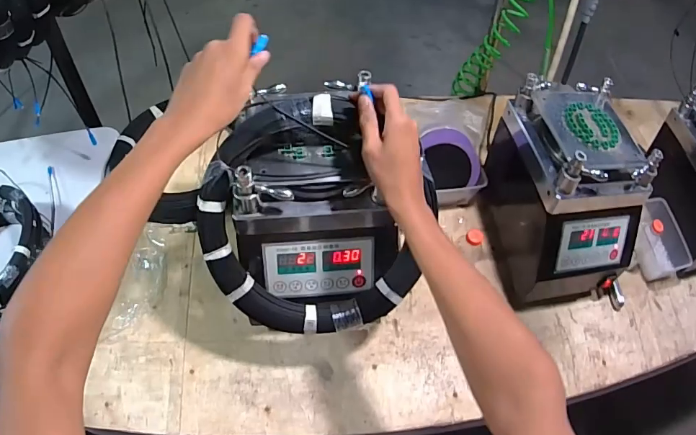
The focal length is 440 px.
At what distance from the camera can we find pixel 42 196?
33.08 inches

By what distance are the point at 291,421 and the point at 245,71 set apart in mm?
496

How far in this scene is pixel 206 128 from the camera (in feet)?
1.28

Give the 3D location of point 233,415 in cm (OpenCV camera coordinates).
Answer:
(-16.3, 30.4, 60.9)

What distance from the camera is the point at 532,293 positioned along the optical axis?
73.4cm

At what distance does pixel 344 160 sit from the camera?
55.6cm

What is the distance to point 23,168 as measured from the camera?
0.90 m

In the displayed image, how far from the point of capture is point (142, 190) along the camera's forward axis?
33.5 centimetres

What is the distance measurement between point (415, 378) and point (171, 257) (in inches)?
18.82

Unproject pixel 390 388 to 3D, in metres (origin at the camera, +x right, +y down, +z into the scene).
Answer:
(0.072, 0.264, 0.654)

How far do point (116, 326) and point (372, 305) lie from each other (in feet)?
1.43

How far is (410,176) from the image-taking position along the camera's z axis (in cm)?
49.0

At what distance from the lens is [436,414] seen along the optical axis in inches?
24.95

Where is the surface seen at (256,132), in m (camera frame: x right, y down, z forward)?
(-0.109, -0.102, 0.521)

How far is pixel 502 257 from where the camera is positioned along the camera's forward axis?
80.1 centimetres
